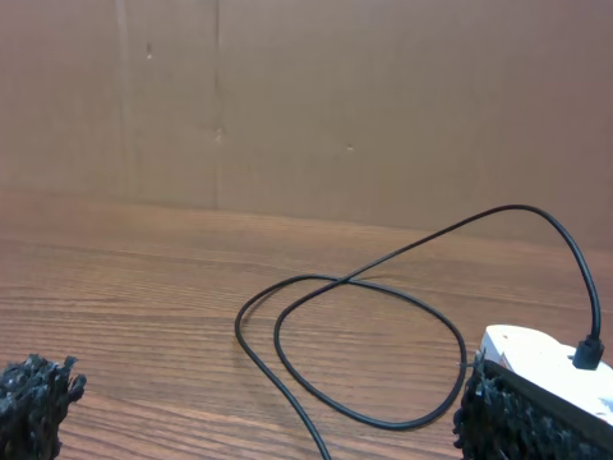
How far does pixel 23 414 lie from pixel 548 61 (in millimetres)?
624

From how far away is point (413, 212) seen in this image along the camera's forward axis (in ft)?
2.03

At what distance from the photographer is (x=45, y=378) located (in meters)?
0.08

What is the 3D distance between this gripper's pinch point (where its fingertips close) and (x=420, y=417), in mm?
261

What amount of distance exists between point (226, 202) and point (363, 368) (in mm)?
358

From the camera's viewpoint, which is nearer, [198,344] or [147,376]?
[147,376]

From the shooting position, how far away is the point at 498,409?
0.09 metres

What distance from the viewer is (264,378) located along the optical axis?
33.6 centimetres

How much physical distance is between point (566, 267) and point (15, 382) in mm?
616

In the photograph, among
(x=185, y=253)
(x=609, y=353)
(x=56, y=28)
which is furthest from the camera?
(x=56, y=28)

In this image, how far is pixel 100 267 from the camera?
460 millimetres

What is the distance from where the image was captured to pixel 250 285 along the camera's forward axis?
455mm

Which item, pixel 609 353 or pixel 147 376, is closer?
pixel 147 376

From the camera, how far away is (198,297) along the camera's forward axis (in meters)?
0.43

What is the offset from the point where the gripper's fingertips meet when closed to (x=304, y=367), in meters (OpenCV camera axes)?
(0.007, 0.081, 0.257)

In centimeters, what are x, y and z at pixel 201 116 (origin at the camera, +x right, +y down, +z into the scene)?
(-15.1, -16.2, 58.1)

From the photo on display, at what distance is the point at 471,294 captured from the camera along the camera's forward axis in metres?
0.48

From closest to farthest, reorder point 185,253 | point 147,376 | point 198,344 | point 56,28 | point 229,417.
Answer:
point 229,417
point 147,376
point 198,344
point 185,253
point 56,28

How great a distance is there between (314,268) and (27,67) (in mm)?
508

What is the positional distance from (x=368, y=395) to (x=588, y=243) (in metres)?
0.47

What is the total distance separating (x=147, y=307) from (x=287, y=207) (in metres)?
0.28

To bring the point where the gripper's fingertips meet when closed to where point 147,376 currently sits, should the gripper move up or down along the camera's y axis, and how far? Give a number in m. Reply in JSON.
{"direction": "down", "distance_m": 0.084}

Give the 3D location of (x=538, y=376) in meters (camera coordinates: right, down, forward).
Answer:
(0.156, 0.099, 0.294)

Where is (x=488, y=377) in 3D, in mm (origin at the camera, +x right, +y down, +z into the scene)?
(38, 31, 90)

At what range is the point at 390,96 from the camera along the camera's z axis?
55.7 cm

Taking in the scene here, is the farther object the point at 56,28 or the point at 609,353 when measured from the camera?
the point at 56,28

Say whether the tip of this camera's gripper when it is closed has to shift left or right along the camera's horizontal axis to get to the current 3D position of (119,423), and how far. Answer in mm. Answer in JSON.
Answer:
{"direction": "left", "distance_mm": 125}
